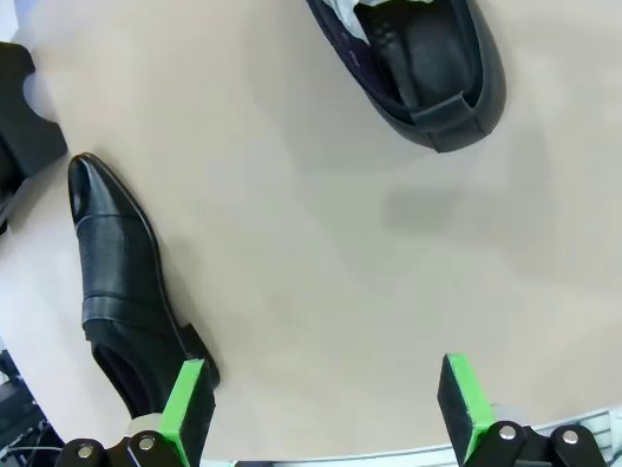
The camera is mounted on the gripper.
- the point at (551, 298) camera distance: 26.4 centimetres
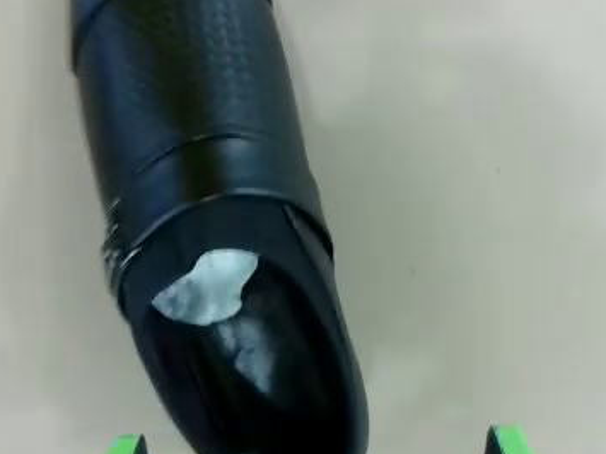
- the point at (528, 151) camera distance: 27.0 centimetres
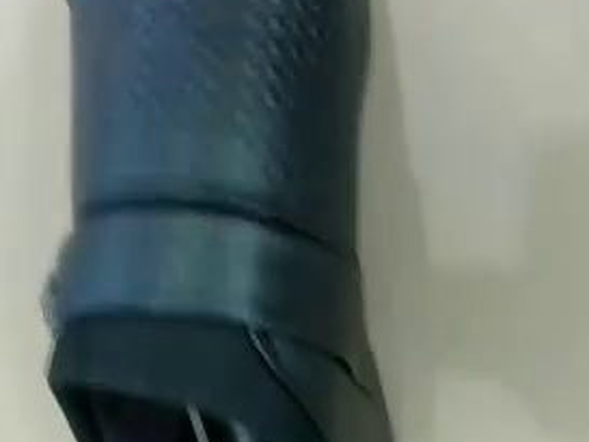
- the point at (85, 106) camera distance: 18.9 centimetres
